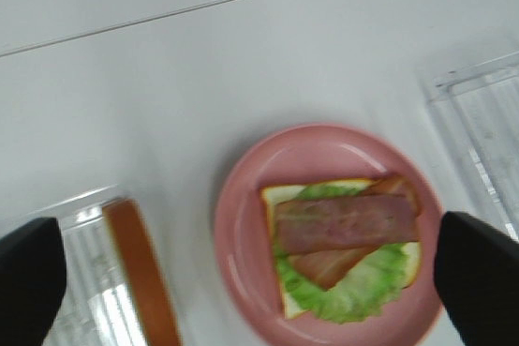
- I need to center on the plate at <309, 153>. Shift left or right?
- Right.
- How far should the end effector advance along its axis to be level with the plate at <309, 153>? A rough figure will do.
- About 29 cm.
